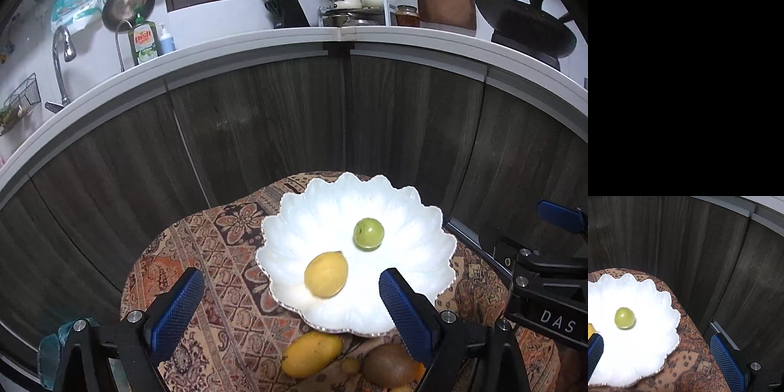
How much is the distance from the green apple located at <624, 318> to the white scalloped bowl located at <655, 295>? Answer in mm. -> 94 mm
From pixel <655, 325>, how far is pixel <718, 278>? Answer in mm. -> 200 mm
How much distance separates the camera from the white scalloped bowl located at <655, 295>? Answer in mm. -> 360 mm
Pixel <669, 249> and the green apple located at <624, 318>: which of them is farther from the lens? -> pixel <669, 249>
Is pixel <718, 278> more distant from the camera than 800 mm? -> no
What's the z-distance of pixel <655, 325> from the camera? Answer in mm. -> 334 mm
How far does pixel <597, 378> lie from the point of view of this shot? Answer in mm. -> 204 mm
